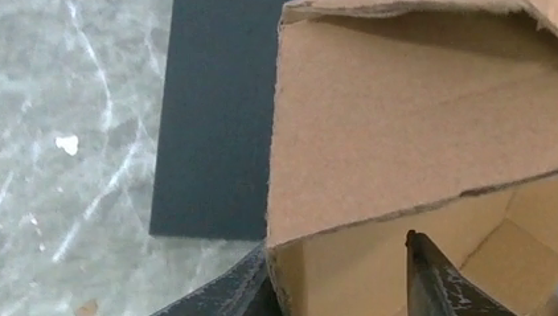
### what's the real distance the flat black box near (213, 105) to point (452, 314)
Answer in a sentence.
The direct distance between the flat black box near (213, 105) and point (452, 314) works out to 28.2 centimeters.

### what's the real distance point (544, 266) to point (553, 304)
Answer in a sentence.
The direct distance between point (544, 266) and point (553, 304) works out to 2.4 centimeters.

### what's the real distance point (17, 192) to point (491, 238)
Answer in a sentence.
The direct distance between point (17, 192) and point (491, 238) works out to 28.5 centimeters.

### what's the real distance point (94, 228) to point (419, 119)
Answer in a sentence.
The direct distance between point (94, 228) and point (419, 119) works out to 29.0 centimeters.

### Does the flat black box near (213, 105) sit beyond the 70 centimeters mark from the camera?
No.

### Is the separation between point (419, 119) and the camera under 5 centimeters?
No.

